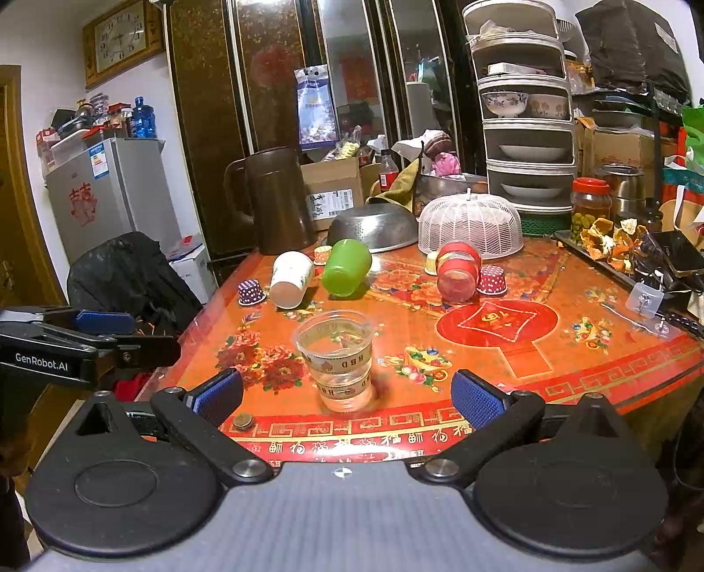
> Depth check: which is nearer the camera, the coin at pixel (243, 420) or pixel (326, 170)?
the coin at pixel (243, 420)
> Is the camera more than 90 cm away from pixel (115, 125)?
yes
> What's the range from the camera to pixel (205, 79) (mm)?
approx. 1117 mm
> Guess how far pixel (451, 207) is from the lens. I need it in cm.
approx. 59.7 cm
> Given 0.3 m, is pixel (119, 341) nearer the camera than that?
yes
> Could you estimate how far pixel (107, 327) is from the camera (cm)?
approx. 22.0 cm
